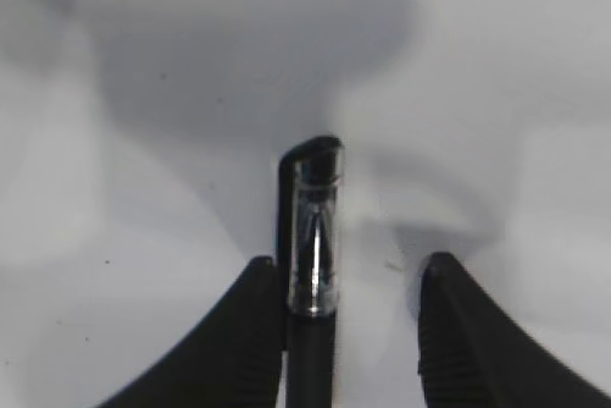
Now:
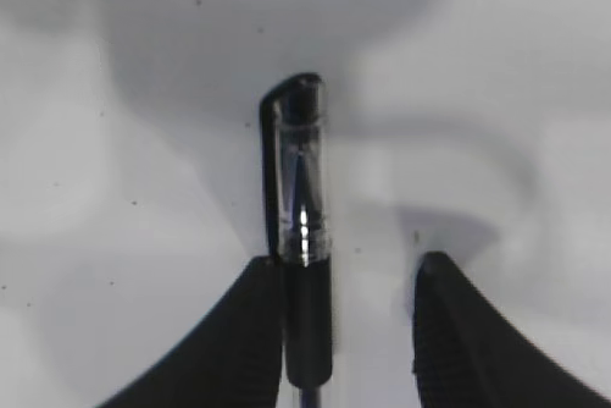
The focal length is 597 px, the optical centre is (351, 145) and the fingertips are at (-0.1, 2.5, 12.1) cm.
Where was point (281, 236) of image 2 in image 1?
[291, 287]
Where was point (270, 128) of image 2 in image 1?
[289, 185]
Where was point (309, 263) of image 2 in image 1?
[316, 315]
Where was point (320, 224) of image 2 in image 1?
[329, 278]
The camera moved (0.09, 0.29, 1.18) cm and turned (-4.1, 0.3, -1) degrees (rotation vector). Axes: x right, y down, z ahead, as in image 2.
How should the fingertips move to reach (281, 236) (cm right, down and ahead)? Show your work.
Match in image 1: (291, 287)
Lens distortion: small
Without the rotation = (291, 287) rotated by (4.1, -0.3, 1) degrees = (287, 242)
Shift in x = 287 - 281 = 6 px, too small to triangulate
Estimated depth ~ 11.1 cm
Right of the camera = (x - centre x) * depth / focal length = (281 - 351) * 11.1 / 597 = -1.3 cm
Down from the camera = (y - centre y) * depth / focal length = (236 - 145) * 11.1 / 597 = 1.7 cm
Offset = (right, down, depth) - fingertips = (-1.3, 1.7, 11.1) - (-0.1, 2.5, 12.1) = (-1.2, -0.8, -1.0) cm
Between the fingers? maybe
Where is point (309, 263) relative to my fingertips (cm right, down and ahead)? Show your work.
Match in image 1: (316, 315)
Lens distortion: small
Without the rotation = (316, 315) rotated by (4.1, -0.3, 1) degrees = (311, 269)
Shift in y = 269 - 263 = 6 px, too small to triangulate
Estimated depth ~ 11.2 cm
Right of the camera = (x - centre x) * depth / focal length = (309 - 351) * 11.2 / 597 = -0.8 cm
Down from the camera = (y - centre y) * depth / focal length = (263 - 145) * 11.2 / 597 = 2.2 cm
Offset = (right, down, depth) - fingertips = (-0.8, 2.2, 11.2) - (-0.1, 2.5, 12.1) = (-0.7, -0.3, -0.9) cm
Between the fingers? yes
